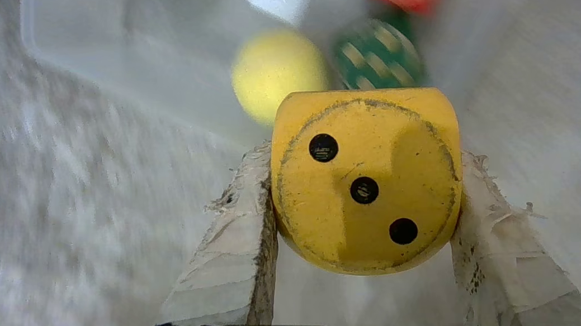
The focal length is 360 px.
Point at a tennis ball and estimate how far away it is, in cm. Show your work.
Pixel: (278, 74)
Endpoints: (237, 98), (316, 47)
Size in pixels = sqrt((316 - 237)**2 + (98 - 47)**2) = 94 px
True size ~ 6.0 cm
Depth = focal length * true size / size in pixels = 360 * 6.0 / 94 = 23.0 cm
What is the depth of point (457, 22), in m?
0.235
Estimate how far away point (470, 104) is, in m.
0.253
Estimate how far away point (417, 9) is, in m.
0.200
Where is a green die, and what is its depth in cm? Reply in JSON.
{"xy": [377, 57], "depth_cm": 20.4}
